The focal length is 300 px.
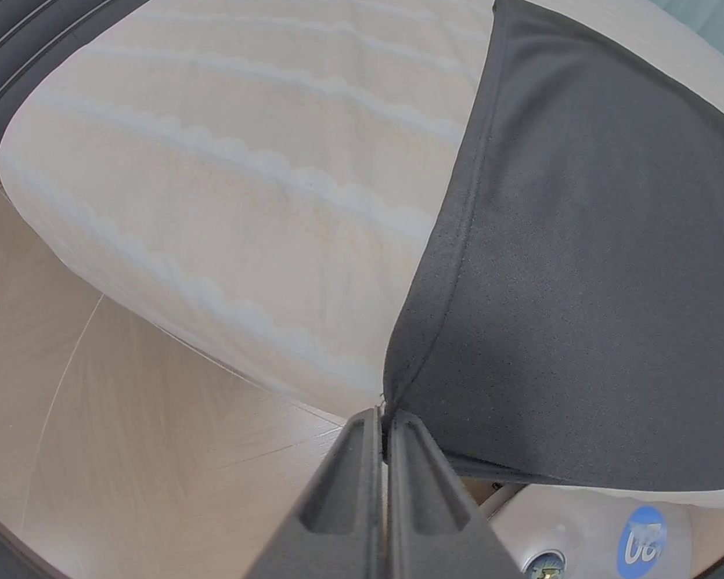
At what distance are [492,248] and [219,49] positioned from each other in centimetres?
26.7

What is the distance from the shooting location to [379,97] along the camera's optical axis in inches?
6.93

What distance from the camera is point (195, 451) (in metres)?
0.487

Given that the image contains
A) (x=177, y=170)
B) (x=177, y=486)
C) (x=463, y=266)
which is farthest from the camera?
(x=177, y=486)

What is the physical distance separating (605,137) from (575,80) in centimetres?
7.4

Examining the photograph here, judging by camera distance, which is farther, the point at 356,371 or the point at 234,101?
the point at 234,101

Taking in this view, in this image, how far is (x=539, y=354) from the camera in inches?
4.83

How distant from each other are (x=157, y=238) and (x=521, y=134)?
228 mm

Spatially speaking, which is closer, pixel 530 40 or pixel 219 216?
pixel 219 216

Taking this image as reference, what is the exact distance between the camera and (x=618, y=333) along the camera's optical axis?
120 mm

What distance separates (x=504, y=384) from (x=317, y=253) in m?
0.105

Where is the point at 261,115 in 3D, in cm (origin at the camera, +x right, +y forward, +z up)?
(-6.5, 16.7, 10.9)

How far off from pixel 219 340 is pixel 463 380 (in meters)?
0.130

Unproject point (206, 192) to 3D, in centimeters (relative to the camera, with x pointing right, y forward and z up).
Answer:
(-8.6, 15.0, 5.2)

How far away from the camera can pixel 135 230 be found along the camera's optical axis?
15.1 cm

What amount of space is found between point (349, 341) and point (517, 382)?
3.04 inches

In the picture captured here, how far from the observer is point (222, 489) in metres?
0.470

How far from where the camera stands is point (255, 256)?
0.142m

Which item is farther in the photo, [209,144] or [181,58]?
[181,58]

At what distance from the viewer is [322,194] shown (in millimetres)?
150

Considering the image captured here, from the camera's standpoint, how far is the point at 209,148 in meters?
0.158

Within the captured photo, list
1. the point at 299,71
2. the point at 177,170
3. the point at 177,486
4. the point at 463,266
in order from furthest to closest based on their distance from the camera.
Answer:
the point at 177,486 → the point at 299,71 → the point at 177,170 → the point at 463,266

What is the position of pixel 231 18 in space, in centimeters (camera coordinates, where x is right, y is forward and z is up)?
(-13.6, 21.8, 26.5)
